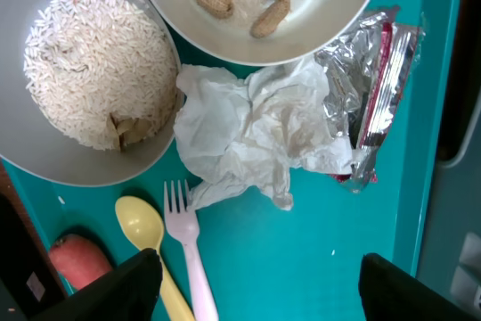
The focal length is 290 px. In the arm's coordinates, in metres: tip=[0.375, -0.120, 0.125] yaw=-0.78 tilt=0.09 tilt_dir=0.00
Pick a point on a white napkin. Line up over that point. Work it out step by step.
White napkin: at (251, 129)
Where the gripper would land: (249, 154)
Gap right in the image: about 0.001 m
Gap up in the image: about 0.016 m
Image right, in the arm's axes = (cos(yaw), sin(yaw)) = (cos(-0.78), sin(-0.78)) = (0.711, -0.703)
Image up, in the arm's axes = (-sin(yaw), cos(yaw)) = (0.703, 0.711)
Move = gap right * image right + gap up * image up = 0.001 * (0.711, -0.703) + 0.016 * (0.703, 0.711) = (0.012, 0.011) m
Goal = tip + move = (0.375, -0.120) + (0.012, 0.011) = (0.387, -0.109) m
Distance to move = sqrt(0.012^2 + 0.011^2) = 0.016 m
Already lined up (within 0.02 m)? 0.016 < 0.02, so yes
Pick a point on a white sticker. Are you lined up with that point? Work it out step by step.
White sticker: at (35, 285)
Where the gripper would land: (249, 154)
Gap right in the image: about -0.172 m
Gap up in the image: about -0.116 m
Image right, in the arm's axes = (cos(yaw), sin(yaw)) = (cos(-0.78), sin(-0.78)) = (0.711, -0.703)
Image up, in the arm's axes = (-sin(yaw), cos(yaw)) = (0.703, 0.711)
Move = gap right * image right + gap up * image up = -0.172 * (0.711, -0.703) + (-0.116) * (0.703, 0.711) = (-0.204, 0.038) m
Goal = tip + move = (0.375, -0.120) + (-0.204, 0.038) = (0.171, -0.082) m
Distance to move = sqrt((-0.204)^2 + 0.038^2) = 0.208 m
Lined up (within 0.02 m)? 0.208 >= 0.02, so no
